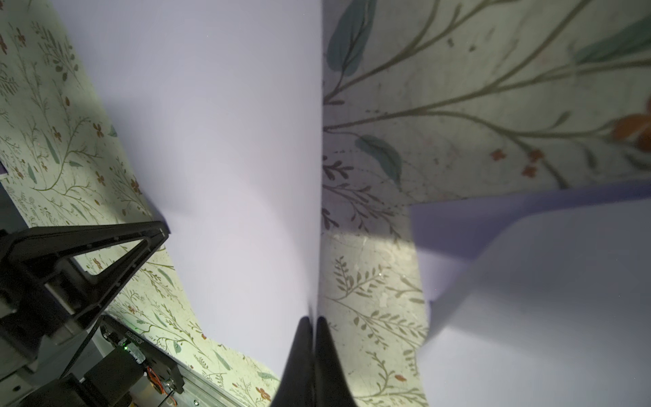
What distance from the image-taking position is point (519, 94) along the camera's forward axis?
72 millimetres

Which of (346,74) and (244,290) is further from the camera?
(244,290)

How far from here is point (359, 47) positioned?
0.086 metres

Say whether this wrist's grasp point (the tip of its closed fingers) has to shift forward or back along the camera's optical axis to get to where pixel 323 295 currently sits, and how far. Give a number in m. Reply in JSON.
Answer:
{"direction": "forward", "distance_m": 0.050}

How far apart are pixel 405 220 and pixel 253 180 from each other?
8.0cm

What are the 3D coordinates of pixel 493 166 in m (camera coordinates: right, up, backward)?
(0.064, 0.011, -0.082)

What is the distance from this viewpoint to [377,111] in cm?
9.2

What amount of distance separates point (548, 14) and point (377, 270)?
106 millimetres

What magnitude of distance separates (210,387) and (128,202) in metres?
0.258

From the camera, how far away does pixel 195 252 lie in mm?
187

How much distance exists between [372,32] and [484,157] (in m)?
0.059

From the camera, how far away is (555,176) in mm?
76

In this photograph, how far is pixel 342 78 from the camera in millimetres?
93

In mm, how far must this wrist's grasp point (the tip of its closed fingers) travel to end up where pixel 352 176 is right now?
64

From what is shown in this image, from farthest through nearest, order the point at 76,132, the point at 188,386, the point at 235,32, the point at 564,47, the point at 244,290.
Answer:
the point at 188,386, the point at 76,132, the point at 244,290, the point at 235,32, the point at 564,47

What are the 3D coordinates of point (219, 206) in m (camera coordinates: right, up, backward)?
(-0.060, -0.004, -0.143)

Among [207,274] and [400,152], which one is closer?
[400,152]

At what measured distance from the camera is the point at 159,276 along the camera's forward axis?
24.6cm

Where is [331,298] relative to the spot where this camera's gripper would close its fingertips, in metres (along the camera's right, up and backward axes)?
(0.009, -0.007, -0.048)

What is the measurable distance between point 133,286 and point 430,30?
1.258 feet

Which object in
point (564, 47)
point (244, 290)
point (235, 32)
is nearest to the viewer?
point (564, 47)

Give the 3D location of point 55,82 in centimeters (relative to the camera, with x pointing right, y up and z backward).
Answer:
(-21.3, 8.9, -18.6)

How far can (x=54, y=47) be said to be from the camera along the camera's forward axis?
0.166 metres

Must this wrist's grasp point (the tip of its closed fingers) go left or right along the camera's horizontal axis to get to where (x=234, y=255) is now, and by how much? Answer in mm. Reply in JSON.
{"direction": "left", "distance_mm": 58}

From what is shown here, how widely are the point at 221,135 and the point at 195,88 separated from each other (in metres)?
0.023

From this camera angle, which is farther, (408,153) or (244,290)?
(244,290)

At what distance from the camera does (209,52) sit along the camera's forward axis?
0.101 meters
